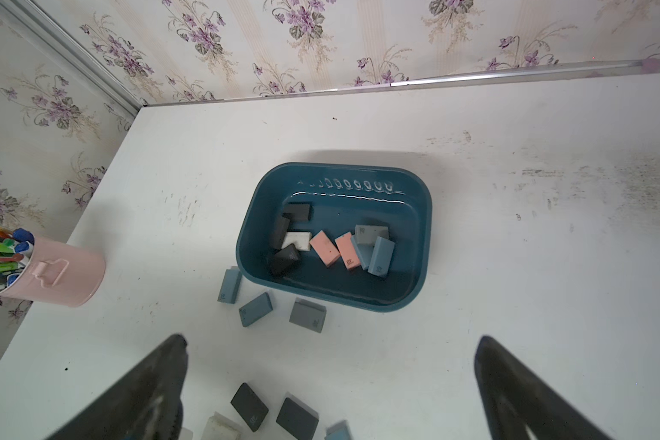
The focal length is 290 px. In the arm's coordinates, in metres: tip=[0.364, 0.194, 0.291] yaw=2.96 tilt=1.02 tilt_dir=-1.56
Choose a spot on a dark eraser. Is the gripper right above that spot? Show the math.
Dark eraser: at (246, 401)
Spot straight below the gripper: (398, 365)
Gap right in the image: about -0.187 m
Gap up in the image: about -0.036 m
Image right, in the arm's axes = (cos(yaw), sin(yaw)) = (cos(2.96), sin(2.96)) = (-0.984, 0.181)
Image up, in the arm's axes = (-sin(yaw), cos(yaw)) = (-0.181, -0.984)
Move = gap right * image right + gap up * image up = -0.187 * (-0.984, 0.181) + (-0.036) * (-0.181, -0.984) = (0.191, 0.002) m
New position = tip + move = (0.364, 0.194) + (0.191, 0.002) = (0.555, 0.196) m
Distance to move = sqrt(0.191^2 + 0.002^2) = 0.191 m
Lined up (within 0.02 m)? 0.191 >= 0.02, so no
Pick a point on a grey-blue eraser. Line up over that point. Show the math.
Grey-blue eraser: at (257, 308)
Spot straight below the gripper: (398, 365)
Gap right in the image: about -0.182 m
Gap up in the image: about 0.063 m
Image right, in the arm's axes = (cos(yaw), sin(yaw)) = (cos(2.96), sin(2.96)) = (-0.984, 0.181)
Image up, in the arm's axes = (-sin(yaw), cos(yaw)) = (-0.181, -0.984)
Move = gap right * image right + gap up * image up = -0.182 * (-0.984, 0.181) + 0.063 * (-0.181, -0.984) = (0.168, -0.095) m
New position = tip + move = (0.364, 0.194) + (0.168, -0.095) = (0.532, 0.099) m
Distance to move = sqrt(0.168^2 + (-0.095)^2) = 0.193 m
Already lined up (within 0.02 m)? 0.193 >= 0.02, so no
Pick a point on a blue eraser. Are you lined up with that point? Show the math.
Blue eraser: at (383, 249)
Spot straight below the gripper: (398, 365)
Gap right in the image: about -0.003 m
Gap up in the image: about 0.120 m
Image right, in the arm's axes = (cos(yaw), sin(yaw)) = (cos(2.96), sin(2.96)) = (-0.984, 0.181)
Image up, in the arm's axes = (-sin(yaw), cos(yaw)) = (-0.181, -0.984)
Move = gap right * image right + gap up * image up = -0.003 * (-0.984, 0.181) + 0.120 * (-0.181, -0.984) = (-0.019, -0.119) m
New position = tip + move = (0.364, 0.194) + (-0.019, -0.119) = (0.345, 0.075) m
Distance to move = sqrt((-0.019)^2 + (-0.119)^2) = 0.121 m
Lined up (within 0.02 m)? 0.121 >= 0.02, so no
